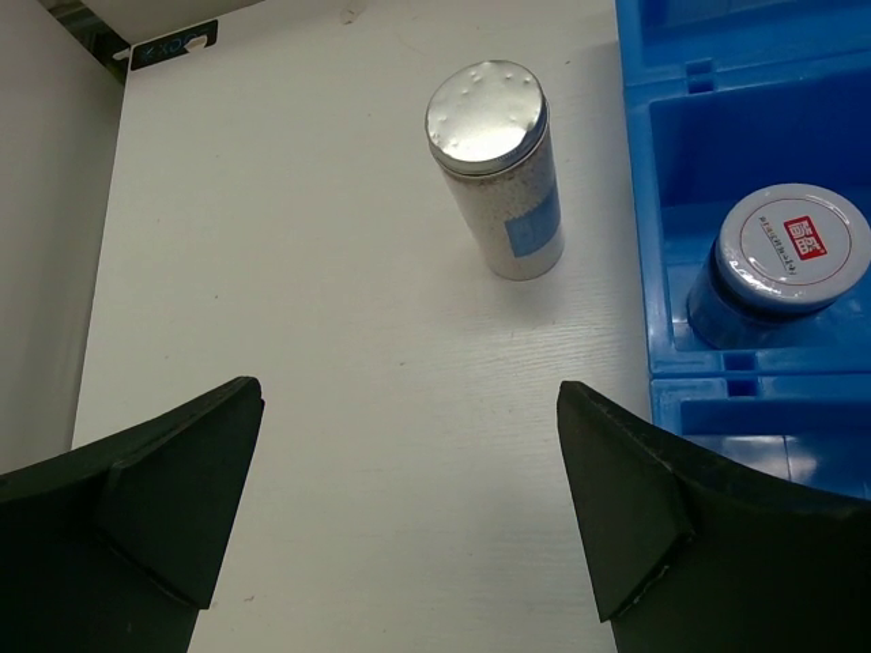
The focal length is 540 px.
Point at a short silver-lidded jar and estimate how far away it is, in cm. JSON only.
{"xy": [487, 119], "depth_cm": 24.9}
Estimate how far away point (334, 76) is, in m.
0.488
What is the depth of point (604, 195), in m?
0.382
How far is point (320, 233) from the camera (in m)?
0.444
